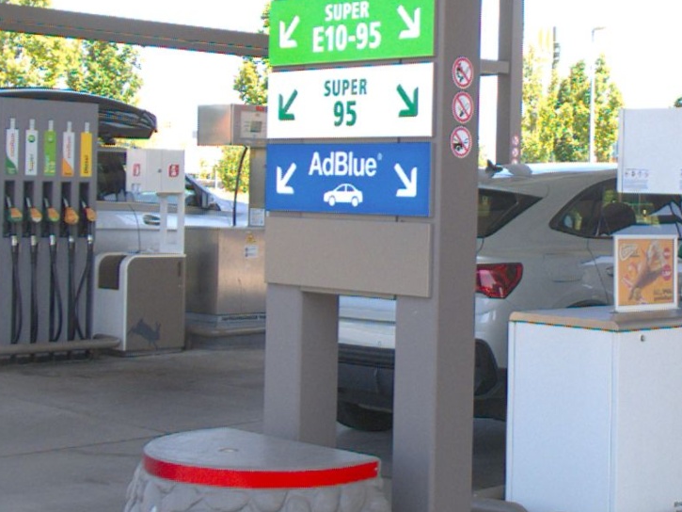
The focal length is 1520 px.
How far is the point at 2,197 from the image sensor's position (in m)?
11.9

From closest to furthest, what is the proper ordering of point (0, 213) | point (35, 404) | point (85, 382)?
point (35, 404)
point (85, 382)
point (0, 213)

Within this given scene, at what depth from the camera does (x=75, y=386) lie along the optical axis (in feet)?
35.7

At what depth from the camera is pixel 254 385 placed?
1108 cm

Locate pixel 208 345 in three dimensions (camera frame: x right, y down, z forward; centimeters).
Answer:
(-115, 75, 1346)

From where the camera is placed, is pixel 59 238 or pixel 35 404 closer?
pixel 35 404

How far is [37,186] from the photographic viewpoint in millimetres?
12075

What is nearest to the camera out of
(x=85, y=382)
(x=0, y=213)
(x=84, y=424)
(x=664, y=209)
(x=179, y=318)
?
(x=664, y=209)

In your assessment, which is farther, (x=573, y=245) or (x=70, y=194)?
(x=70, y=194)

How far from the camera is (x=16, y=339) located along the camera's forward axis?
1212 centimetres

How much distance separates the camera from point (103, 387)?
11.0 metres

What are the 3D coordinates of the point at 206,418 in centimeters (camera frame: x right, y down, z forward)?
(-84, 97, 971)

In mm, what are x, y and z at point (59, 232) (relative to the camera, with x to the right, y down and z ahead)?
(-2202, -184, 12143)

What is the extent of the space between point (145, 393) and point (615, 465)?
17.0 feet

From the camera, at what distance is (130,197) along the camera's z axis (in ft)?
47.7

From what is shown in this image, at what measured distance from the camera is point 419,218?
509 centimetres

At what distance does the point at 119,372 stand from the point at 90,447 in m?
3.16

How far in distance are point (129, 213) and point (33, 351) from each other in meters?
2.83

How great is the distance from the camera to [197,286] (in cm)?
1360

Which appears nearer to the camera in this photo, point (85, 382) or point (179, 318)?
point (85, 382)

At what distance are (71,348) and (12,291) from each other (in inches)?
25.4

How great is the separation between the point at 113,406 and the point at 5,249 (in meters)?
2.40

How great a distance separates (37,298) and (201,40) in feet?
8.09
